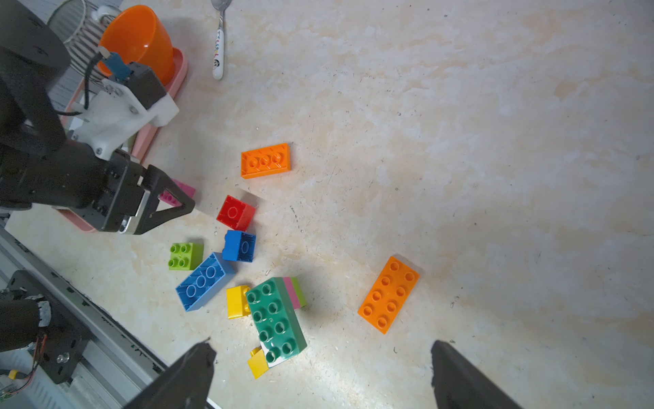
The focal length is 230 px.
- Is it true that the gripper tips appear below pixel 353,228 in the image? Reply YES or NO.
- YES
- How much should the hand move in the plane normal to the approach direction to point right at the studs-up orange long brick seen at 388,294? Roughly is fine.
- 62 mm right and 73 mm down
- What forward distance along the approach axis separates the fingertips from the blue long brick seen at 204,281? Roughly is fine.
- approx. 143 mm
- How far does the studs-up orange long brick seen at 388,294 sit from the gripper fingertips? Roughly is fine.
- approx. 141 mm
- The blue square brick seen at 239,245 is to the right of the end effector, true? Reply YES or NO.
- NO
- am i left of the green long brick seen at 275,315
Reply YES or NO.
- NO
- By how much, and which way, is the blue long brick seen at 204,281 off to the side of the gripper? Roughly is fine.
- 138 mm left
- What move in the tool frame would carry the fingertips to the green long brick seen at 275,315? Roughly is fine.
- 42 mm left, 72 mm down and 80 mm forward
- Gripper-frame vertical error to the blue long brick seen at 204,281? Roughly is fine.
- 93 mm down
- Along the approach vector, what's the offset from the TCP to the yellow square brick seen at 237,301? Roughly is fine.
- approx. 126 mm
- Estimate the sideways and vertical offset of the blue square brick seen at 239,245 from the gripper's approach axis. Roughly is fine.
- 95 mm left and 54 mm down
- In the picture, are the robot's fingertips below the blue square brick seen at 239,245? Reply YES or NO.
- YES
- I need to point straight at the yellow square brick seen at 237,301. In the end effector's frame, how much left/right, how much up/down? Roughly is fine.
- 96 mm left and 104 mm down
